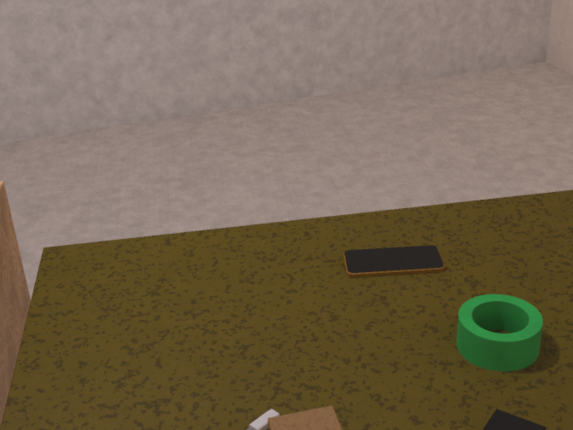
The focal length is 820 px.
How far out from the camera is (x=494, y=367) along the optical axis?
106.2 centimetres

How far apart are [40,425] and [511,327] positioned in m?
0.635

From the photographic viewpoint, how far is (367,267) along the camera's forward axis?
1.294 meters

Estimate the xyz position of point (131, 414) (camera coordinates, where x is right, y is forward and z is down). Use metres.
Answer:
(-0.193, 1.028, 0.248)

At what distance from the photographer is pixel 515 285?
1242mm

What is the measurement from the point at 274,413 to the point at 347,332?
201 mm

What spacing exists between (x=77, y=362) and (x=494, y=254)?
671 mm

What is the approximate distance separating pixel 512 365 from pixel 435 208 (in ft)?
1.548

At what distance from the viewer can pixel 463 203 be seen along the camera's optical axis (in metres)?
1.492

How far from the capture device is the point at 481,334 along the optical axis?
105.5 cm

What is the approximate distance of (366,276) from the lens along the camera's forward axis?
50.48 inches

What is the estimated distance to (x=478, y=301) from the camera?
1.123 meters

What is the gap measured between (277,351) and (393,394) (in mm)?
180

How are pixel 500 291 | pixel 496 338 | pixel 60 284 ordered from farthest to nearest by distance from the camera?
pixel 60 284, pixel 500 291, pixel 496 338

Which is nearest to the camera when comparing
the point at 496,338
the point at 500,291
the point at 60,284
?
the point at 496,338

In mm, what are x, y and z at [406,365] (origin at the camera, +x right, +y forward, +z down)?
(160, 1083, 201)

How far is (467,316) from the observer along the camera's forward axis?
109.2 cm

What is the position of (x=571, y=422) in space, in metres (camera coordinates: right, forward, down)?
(0.344, 0.970, 0.250)

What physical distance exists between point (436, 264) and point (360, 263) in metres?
0.122

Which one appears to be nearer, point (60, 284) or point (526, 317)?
point (526, 317)

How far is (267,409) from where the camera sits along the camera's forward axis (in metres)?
1.022

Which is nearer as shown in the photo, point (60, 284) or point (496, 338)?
point (496, 338)
